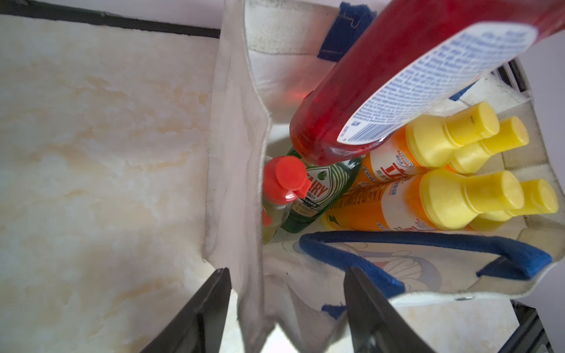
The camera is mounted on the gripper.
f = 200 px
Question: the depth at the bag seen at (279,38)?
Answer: 12.3 centimetres

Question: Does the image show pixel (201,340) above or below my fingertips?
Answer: below

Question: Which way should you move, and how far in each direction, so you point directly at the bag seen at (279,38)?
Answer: 0.3 centimetres to the left / 10.0 centimetres up

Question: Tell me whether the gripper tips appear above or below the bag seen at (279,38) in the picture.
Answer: below

